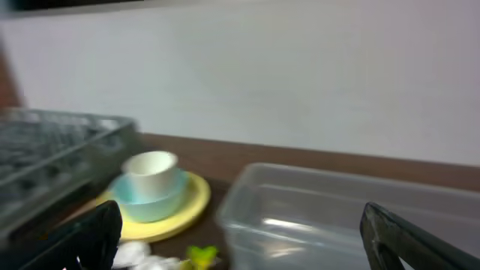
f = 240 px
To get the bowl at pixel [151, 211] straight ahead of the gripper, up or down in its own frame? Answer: Down.
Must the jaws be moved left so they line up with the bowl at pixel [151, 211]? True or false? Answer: True.
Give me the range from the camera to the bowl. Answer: 36.3 centimeters.
